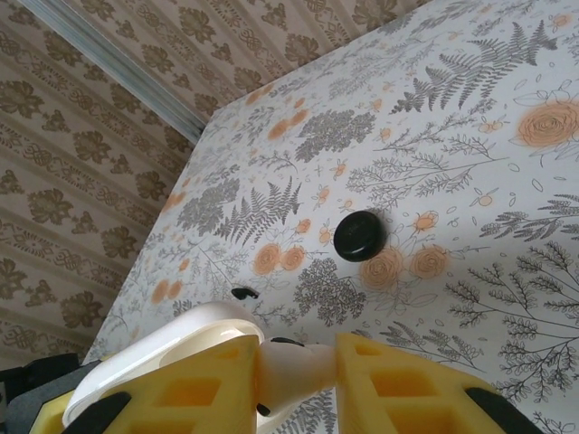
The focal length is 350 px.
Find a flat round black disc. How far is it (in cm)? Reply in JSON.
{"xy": [359, 235], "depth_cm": 31.0}
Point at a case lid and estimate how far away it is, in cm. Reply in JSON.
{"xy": [154, 353], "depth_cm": 9.1}
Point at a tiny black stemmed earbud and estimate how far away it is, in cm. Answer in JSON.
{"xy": [243, 292], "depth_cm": 39.1}
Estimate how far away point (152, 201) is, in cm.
77.5
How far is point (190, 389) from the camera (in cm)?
7.2
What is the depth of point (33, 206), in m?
0.61
